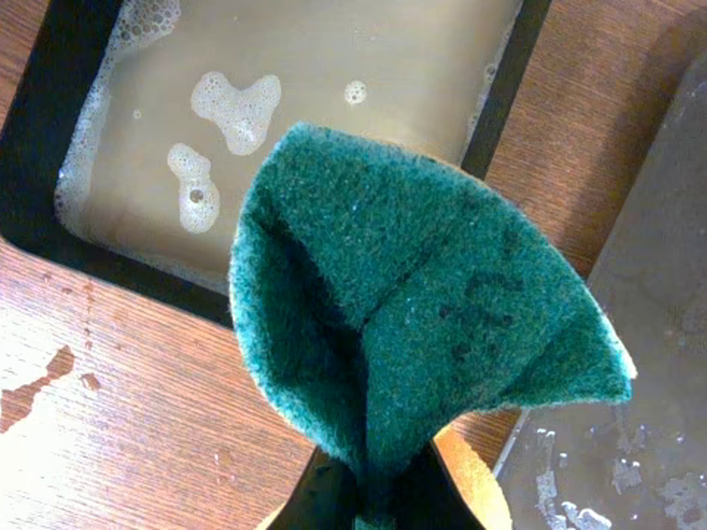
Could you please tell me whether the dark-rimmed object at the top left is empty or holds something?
It holds cloudy liquid with some bubbles on top.
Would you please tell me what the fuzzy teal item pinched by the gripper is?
A sponge or scouring pad
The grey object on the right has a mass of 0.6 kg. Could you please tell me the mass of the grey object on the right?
The grey object on the right has a mass of 0.6 kg.
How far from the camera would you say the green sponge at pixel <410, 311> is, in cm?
7.9 cm
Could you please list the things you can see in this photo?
I can see a green sponge or scouring pad held in a dark gripper, a black container of soapy water, a grey tray-like object, part of a yellow-orange object, and a wooden surface.
